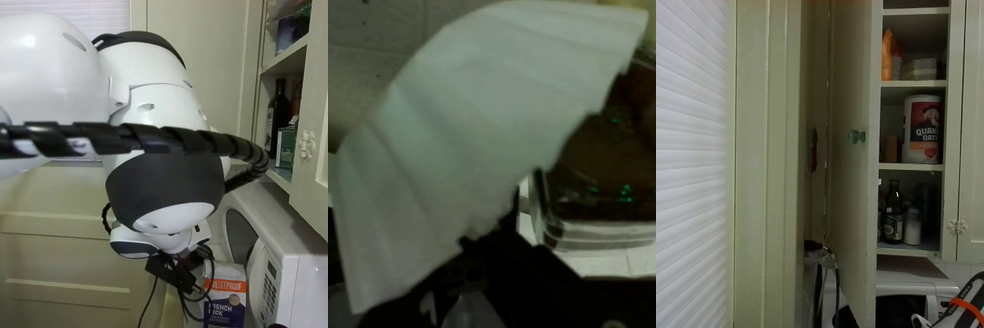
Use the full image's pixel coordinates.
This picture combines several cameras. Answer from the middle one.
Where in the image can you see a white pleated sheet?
(480, 118)

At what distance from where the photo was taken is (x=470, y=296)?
0.09 meters

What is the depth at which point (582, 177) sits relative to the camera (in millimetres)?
121

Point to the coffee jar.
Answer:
[630, 150]

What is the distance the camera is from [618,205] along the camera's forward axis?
0.373 feet

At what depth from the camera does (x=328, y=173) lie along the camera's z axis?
0.583ft

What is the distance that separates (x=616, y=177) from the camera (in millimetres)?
117

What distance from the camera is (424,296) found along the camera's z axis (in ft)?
0.29

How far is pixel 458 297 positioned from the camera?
8.7 centimetres

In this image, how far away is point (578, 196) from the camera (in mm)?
118
